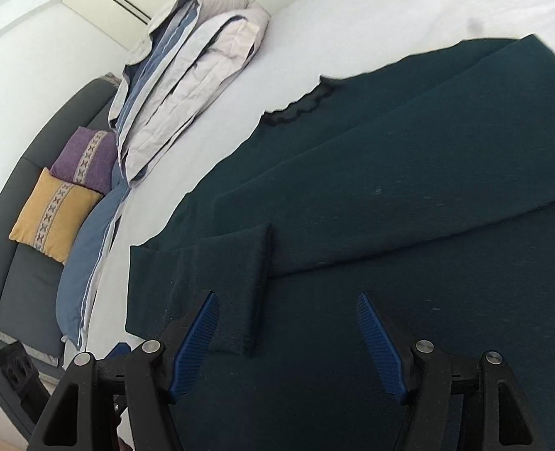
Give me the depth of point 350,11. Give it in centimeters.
39.0 centimeters
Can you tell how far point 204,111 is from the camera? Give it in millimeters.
664 millimeters
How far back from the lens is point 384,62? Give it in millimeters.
236 millimeters
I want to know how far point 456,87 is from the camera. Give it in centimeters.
14.3 centimeters
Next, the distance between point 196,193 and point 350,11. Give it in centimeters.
49.8 centimeters
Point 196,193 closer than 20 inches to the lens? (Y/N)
Y
